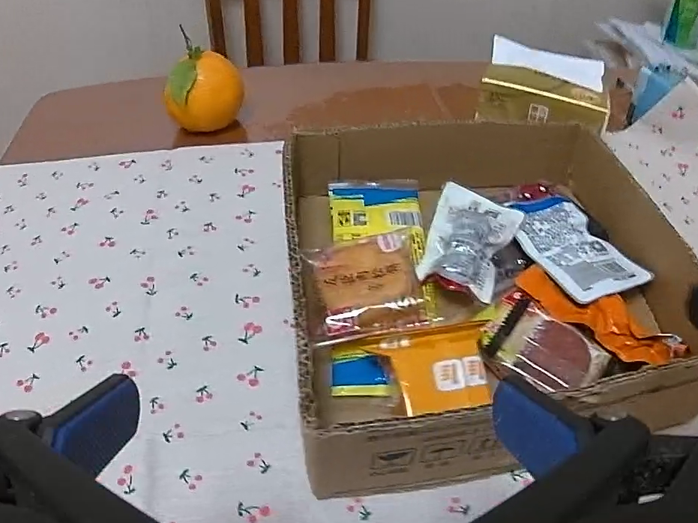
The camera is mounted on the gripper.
* **the orange distance from lens:** 50.0 centimeters.
* **gripper opening for the orange:** 7.6 centimeters.
